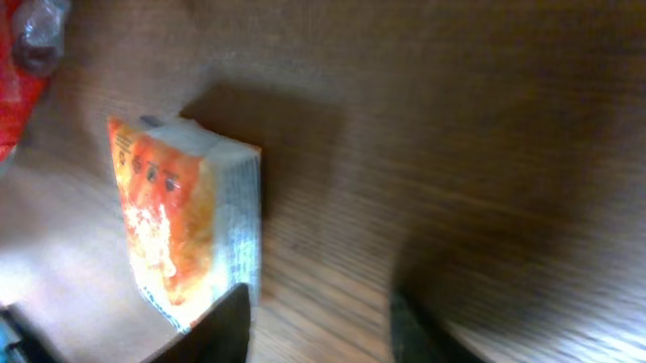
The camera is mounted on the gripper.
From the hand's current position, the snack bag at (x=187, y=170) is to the left.
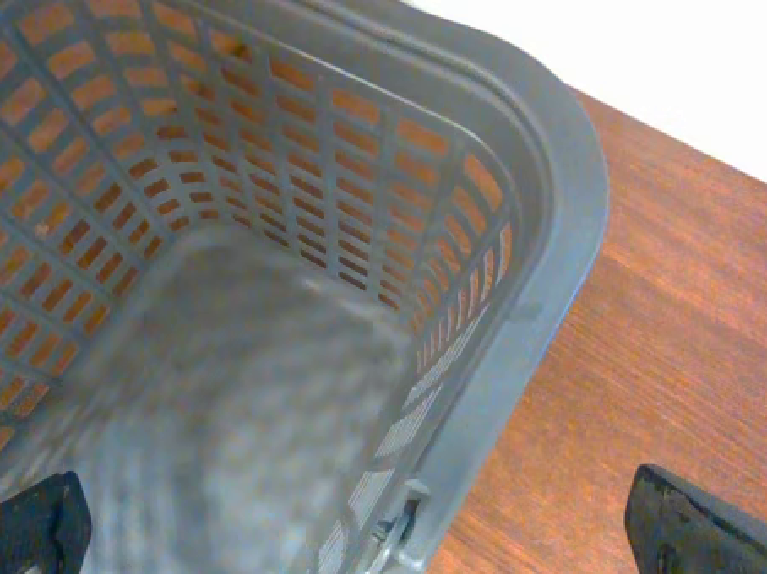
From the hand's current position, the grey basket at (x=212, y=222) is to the left.
